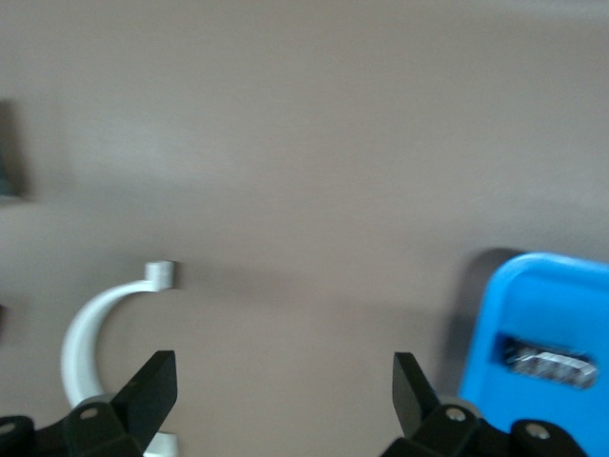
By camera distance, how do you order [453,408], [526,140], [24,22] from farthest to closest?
[24,22] > [526,140] > [453,408]

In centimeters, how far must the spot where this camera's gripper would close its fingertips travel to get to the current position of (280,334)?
17.8

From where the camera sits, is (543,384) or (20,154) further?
(20,154)

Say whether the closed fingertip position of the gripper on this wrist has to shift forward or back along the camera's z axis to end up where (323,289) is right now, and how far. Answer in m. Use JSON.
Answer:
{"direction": "forward", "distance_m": 0.168}

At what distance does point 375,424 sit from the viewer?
339 millimetres

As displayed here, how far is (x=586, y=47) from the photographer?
294 mm

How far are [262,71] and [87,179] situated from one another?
19.1cm

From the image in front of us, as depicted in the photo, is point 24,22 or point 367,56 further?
point 24,22

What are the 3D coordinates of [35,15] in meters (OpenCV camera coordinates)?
(-0.247, -0.197, 0.334)

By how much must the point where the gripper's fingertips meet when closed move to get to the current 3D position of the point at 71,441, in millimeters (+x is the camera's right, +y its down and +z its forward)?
(-49, -9, -72)

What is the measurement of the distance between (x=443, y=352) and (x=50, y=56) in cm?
44.7

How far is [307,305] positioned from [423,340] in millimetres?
108

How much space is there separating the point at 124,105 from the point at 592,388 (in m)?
0.48

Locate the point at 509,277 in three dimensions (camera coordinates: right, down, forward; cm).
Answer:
(15.7, 3.5, 28.5)

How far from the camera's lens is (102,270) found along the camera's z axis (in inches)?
13.77

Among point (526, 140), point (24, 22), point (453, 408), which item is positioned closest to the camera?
point (453, 408)

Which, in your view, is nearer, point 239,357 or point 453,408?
point 453,408

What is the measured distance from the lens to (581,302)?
31.0cm

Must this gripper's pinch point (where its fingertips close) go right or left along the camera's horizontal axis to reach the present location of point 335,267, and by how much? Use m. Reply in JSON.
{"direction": "right", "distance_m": 0.035}

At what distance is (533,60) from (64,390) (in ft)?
1.73

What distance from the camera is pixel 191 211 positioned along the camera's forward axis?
0.34 m

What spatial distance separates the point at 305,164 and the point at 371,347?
17.5cm

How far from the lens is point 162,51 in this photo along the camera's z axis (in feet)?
1.07

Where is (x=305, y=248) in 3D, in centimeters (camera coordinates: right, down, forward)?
(-0.1, 1.5, 33.0)

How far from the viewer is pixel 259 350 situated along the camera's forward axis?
1.123ft

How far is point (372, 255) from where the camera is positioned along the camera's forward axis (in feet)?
1.07

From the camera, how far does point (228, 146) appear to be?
0.33m
